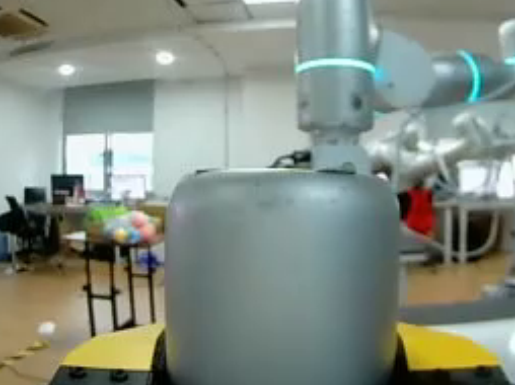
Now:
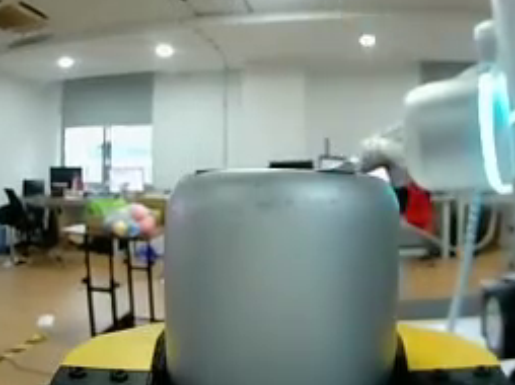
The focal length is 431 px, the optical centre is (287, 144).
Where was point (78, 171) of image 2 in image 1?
[79, 178]
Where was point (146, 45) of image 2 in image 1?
[147, 52]
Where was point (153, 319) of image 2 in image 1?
[153, 323]
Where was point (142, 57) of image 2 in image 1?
[143, 65]
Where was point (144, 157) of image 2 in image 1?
[146, 164]
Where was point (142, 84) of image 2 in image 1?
[143, 91]
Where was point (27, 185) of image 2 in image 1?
[28, 193]
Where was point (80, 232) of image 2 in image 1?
[80, 239]
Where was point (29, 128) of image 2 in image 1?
[30, 136]
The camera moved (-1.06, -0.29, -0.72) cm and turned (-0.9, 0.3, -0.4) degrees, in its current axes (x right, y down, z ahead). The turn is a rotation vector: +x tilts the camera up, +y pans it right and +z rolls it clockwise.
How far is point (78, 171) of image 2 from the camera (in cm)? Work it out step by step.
Same point in image 1: (79, 178)
Lens distortion: too large to triangulate
Estimated depth ≈ 515.3 cm
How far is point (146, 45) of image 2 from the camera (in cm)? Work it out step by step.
Same point in image 1: (147, 52)
Lens distortion: too large to triangulate
Estimated depth ≈ 451.5 cm
